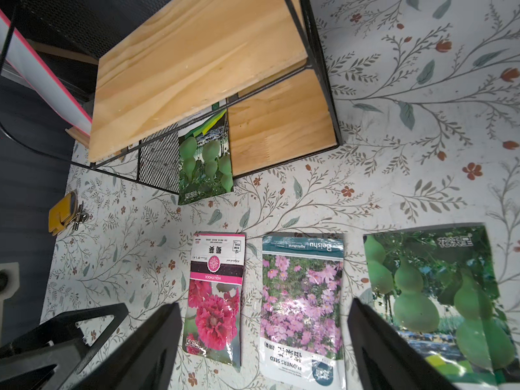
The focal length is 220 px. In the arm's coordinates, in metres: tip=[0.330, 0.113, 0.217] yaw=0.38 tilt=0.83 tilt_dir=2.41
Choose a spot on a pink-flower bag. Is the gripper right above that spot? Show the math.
Pink-flower bag: pixel (216, 263)
Going straight down, the gripper lands at: (339, 276)
Error right in the image ≈ -0.191 m
Error up in the image ≈ 0.010 m
Image right, in the arm's axes = (cos(yaw), sin(yaw)) = (cos(0.38), sin(0.38)) = (0.929, 0.371)
Image up, in the arm's axes = (-sin(yaw), cos(yaw)) = (-0.371, 0.929)
Move = error right × image right + error up × image up = -0.191 × (0.929, 0.371) + 0.010 × (-0.371, 0.929) = (-0.181, -0.062) m
Target = tip + move = (0.330, 0.113) + (-0.181, -0.062) = (0.149, 0.051) m
Distance to move = √((-0.181)² + (-0.062)²) = 0.191 m
Lined up (within 0.02 m)? 0.191 ≥ 0.02, so no
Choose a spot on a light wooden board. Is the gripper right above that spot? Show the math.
Light wooden board: pixel (208, 47)
Going straight down, the gripper lands at: (339, 276)
Error right in the image ≈ -0.080 m
Error up in the image ≈ 0.202 m
Image right, in the arm's axes = (cos(yaw), sin(yaw)) = (cos(0.38), sin(0.38)) = (0.929, 0.371)
Image up, in the arm's axes = (-sin(yaw), cos(yaw)) = (-0.371, 0.929)
Move = error right × image right + error up × image up = -0.080 × (0.929, 0.371) + 0.202 × (-0.371, 0.929) = (-0.149, 0.158) m
Target = tip + move = (0.330, 0.113) + (-0.149, 0.158) = (0.181, 0.271) m
Distance to move = √((-0.149)² + 0.158²) = 0.217 m
Lined up (within 0.02 m)? 0.217 ≥ 0.02, so no
